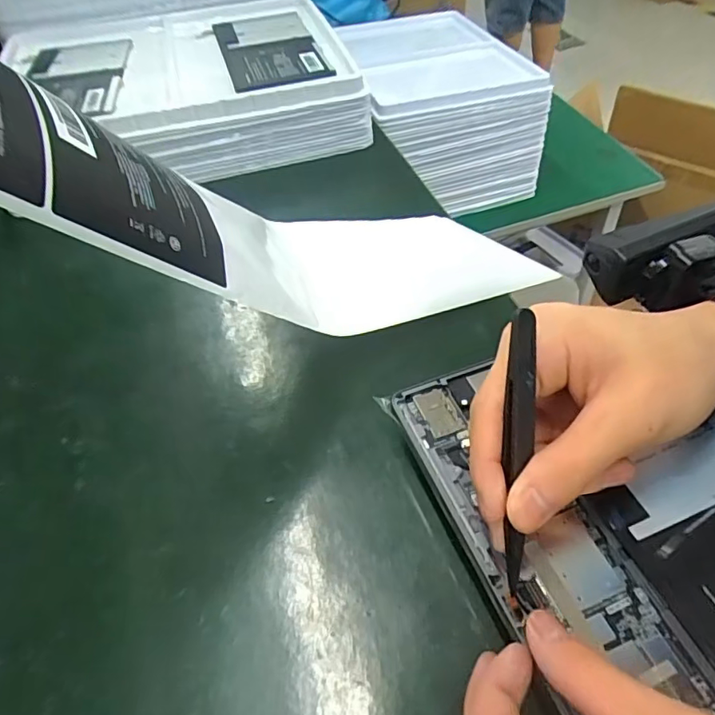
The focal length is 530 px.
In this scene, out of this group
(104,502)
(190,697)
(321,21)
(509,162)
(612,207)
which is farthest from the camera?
(612,207)

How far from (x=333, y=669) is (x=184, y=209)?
20.8 cm

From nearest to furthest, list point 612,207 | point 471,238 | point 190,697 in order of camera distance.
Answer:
point 190,697 → point 471,238 → point 612,207

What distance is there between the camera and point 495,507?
0.679 ft

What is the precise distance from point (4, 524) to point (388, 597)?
0.206 meters

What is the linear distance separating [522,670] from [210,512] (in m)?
0.170

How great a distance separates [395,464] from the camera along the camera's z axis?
29.7cm

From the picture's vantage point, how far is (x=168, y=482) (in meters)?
0.298

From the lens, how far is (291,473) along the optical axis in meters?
0.294

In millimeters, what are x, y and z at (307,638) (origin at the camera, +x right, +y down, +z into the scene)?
(-23, 127, 240)

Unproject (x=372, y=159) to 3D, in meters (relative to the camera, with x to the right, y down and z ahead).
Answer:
(0.015, -0.187, 0.510)

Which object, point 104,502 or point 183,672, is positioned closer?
point 183,672

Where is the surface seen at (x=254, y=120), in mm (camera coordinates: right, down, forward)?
(-88, -202, 461)

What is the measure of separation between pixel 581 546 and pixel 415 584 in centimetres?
7.9

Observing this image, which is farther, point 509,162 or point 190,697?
point 509,162

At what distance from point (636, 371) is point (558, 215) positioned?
663 millimetres

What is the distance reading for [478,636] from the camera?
0.239 meters

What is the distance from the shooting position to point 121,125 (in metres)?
0.445

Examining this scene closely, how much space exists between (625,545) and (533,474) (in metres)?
0.073

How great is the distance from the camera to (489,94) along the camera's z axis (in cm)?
67.5

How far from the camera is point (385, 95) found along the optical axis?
0.796 m

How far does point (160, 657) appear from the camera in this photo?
0.240 meters

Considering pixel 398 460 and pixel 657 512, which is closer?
pixel 657 512
